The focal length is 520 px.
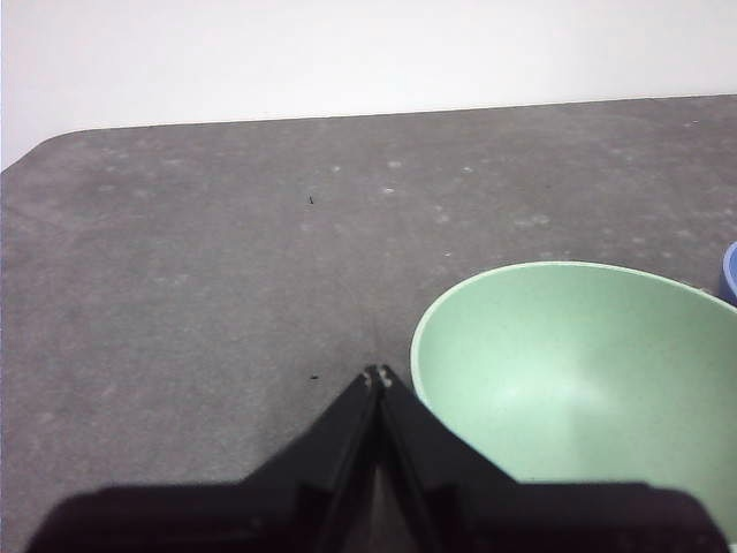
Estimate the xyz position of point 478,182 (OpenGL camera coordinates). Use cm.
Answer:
(10.6, 10.0, -55.0)

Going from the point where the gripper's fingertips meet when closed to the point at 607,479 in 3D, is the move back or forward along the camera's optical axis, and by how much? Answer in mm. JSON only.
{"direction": "forward", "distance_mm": 101}

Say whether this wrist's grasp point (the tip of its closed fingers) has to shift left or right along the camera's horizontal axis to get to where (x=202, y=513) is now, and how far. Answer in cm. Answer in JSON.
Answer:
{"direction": "left", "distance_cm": 1.8}

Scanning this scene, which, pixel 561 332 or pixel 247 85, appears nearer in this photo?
pixel 561 332

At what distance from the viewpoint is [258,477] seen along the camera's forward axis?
0.264 feet

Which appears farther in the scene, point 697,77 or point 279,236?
point 697,77

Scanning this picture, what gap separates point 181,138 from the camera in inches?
27.36

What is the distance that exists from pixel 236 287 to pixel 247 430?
0.14m

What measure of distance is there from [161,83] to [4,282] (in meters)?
0.41

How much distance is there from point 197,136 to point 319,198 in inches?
10.94

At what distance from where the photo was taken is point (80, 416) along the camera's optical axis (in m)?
0.29

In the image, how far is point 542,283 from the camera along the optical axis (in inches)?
10.43

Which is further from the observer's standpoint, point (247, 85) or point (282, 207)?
point (247, 85)

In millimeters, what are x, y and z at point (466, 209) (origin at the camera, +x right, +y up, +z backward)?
(85, 65, -497)

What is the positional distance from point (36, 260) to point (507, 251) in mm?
387

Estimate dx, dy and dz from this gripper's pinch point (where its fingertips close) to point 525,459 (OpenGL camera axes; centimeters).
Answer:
(6.9, -5.8, -11.2)

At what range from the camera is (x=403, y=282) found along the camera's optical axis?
0.39 meters

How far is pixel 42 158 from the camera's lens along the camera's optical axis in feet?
2.12

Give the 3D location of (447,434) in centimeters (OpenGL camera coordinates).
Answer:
(1.3, -2.8, -9.4)

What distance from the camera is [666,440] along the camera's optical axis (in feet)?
0.78

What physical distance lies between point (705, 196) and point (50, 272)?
1.926ft

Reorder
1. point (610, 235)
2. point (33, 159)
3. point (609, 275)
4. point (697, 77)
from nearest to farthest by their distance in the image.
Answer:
point (609, 275)
point (610, 235)
point (33, 159)
point (697, 77)

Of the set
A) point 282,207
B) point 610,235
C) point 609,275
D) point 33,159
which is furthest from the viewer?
point 33,159

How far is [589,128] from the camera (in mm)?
691

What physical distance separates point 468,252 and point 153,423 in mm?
263

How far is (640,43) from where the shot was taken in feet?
2.51

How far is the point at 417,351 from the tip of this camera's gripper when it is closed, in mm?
79
